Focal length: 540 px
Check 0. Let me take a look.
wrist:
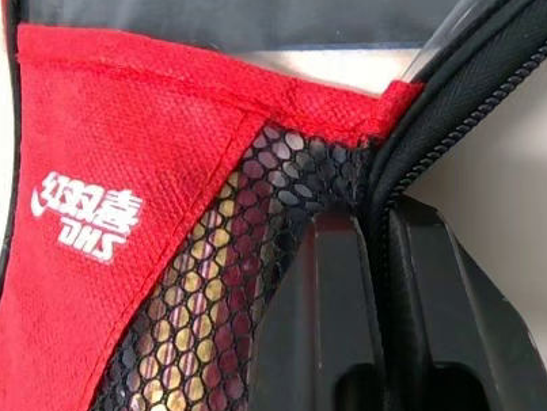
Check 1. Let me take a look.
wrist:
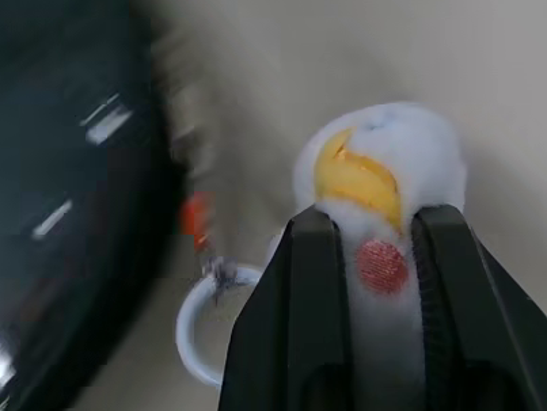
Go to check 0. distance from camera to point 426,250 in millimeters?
73 millimeters
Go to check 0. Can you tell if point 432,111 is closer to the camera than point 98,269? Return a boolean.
True
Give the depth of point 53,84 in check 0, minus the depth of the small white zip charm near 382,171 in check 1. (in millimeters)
49 millimeters
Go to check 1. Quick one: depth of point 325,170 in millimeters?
91 millimeters
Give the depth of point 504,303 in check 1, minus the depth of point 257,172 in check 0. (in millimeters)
-38 millimeters
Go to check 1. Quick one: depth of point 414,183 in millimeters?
85 millimeters
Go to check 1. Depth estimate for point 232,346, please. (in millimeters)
67 millimeters
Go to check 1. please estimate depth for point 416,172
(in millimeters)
87 millimeters
